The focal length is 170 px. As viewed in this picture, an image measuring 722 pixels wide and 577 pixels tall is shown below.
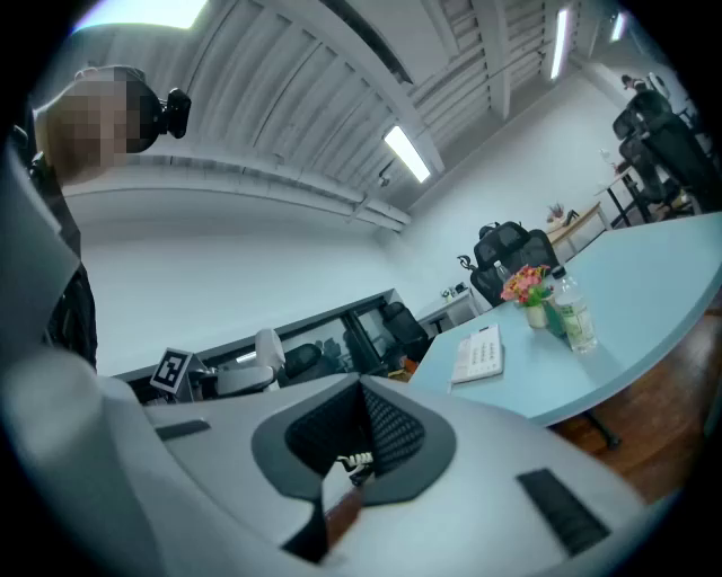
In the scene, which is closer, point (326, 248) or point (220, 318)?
point (220, 318)

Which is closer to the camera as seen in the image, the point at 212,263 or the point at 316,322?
the point at 212,263

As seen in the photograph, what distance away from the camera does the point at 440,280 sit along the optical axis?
3.656 metres

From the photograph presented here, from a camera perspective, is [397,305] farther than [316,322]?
Yes

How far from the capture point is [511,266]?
3.019 feet

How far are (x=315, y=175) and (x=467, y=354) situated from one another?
2145 millimetres

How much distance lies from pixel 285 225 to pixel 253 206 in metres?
0.591

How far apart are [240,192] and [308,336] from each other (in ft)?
6.247

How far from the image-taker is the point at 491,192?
280.7 centimetres

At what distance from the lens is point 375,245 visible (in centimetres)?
413.0

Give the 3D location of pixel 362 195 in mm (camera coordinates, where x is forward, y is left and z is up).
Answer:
(2454, -24, 1452)

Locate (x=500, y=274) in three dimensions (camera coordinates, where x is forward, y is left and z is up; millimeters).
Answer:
(843, -823, 85)

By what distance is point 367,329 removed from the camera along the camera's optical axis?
295.2 centimetres

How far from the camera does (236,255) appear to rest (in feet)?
5.695

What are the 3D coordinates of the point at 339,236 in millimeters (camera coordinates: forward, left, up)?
(3292, 441, 1050)

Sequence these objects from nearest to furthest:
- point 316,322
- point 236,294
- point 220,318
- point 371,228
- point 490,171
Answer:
1. point 220,318
2. point 236,294
3. point 316,322
4. point 490,171
5. point 371,228

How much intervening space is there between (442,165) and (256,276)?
4.290 metres

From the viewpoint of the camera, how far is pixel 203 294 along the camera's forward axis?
4.334ft

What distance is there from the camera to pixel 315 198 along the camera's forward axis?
6.844ft

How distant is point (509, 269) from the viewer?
0.930 m

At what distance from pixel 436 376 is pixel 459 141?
4939 millimetres

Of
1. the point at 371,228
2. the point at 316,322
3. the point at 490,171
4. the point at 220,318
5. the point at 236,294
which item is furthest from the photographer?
the point at 371,228

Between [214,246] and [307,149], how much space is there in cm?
177.4
